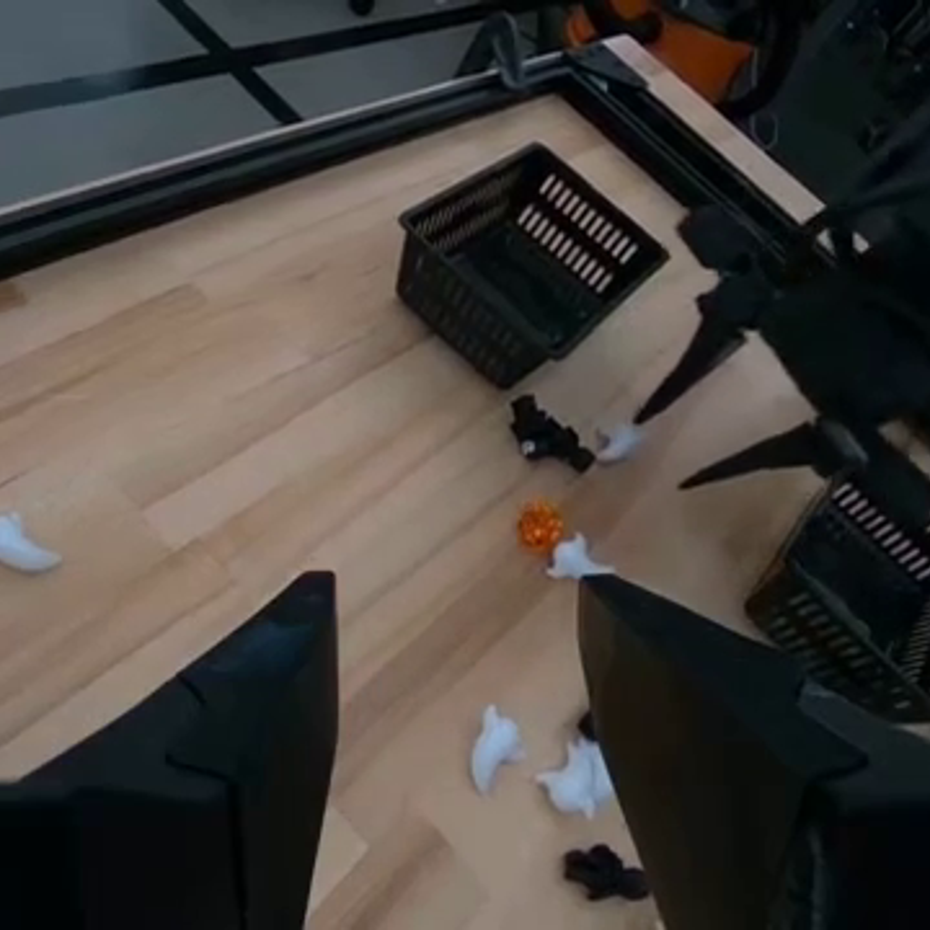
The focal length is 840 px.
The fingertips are 229 mm off the tabletop.
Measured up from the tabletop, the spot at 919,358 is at 154 mm.
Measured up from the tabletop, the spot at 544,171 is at 43 mm.
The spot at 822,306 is 143 mm above the tabletop.
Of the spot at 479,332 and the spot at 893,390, the spot at 893,390 is higher.
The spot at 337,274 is 0 mm above the tabletop.
